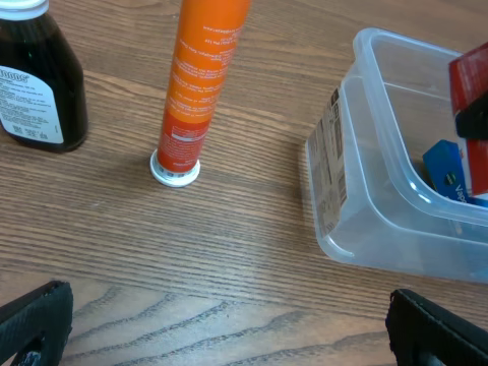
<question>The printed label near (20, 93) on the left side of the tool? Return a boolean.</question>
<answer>True</answer>
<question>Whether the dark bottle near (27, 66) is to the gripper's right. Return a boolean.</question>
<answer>False</answer>
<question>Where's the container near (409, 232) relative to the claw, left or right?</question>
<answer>Right</answer>
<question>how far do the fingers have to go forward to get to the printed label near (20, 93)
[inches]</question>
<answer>4 inches</answer>
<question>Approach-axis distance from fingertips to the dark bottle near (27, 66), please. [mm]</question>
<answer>95 millimetres</answer>
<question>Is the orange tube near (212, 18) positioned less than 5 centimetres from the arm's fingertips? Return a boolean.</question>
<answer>False</answer>
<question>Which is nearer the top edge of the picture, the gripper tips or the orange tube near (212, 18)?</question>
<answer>The orange tube near (212, 18)</answer>
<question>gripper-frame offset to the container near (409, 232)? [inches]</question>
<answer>Right by 4 inches, down by 1 inch, forward by 3 inches</answer>
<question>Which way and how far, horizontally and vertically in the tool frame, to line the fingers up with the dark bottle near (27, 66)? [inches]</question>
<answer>Left by 4 inches, up by 2 inches</answer>
